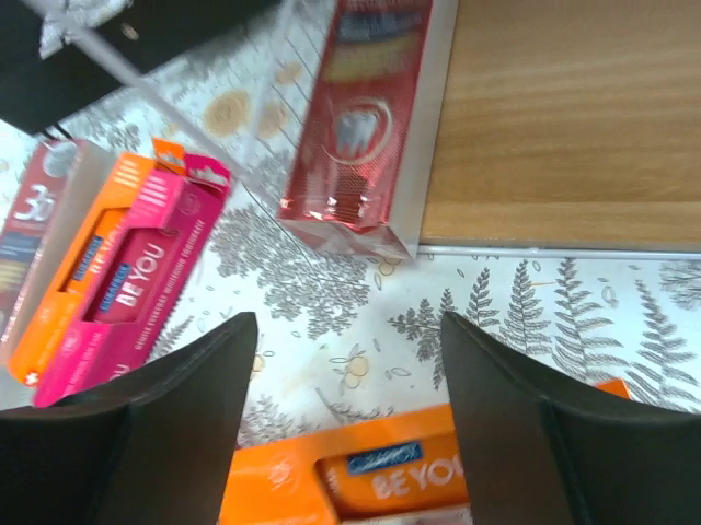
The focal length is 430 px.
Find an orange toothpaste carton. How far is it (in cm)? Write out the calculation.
Pixel: (85, 256)
Opposite edges: (21, 380), (139, 156)
Apparent span = √((139 − 21)² + (380 − 156)²) = 253 px
Actual span ≈ 15.7 cm
Distance = focal length × actual span / apparent span = 430 × 15.7 / 253 = 26.7 cm
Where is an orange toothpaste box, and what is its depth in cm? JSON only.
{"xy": [392, 467], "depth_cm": 17.0}
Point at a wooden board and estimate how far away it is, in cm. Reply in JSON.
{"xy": [567, 148], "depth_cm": 19.7}
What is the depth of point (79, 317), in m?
0.252
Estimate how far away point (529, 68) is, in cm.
21.8
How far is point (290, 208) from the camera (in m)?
0.190
